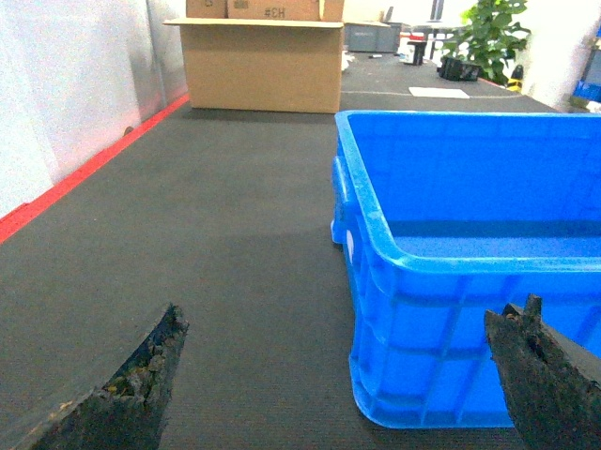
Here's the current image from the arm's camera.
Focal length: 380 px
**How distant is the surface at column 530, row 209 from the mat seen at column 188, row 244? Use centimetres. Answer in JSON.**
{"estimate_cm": 49.5}

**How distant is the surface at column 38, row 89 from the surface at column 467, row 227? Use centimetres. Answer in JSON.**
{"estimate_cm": 75.5}

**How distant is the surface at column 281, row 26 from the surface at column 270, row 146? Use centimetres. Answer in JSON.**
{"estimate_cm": 33.1}

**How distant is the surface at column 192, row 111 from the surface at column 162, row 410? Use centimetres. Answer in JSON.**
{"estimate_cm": 118.1}

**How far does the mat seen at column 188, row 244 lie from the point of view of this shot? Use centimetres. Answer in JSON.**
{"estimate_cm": 52.8}

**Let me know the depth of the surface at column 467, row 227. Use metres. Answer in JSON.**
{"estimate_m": 0.550}

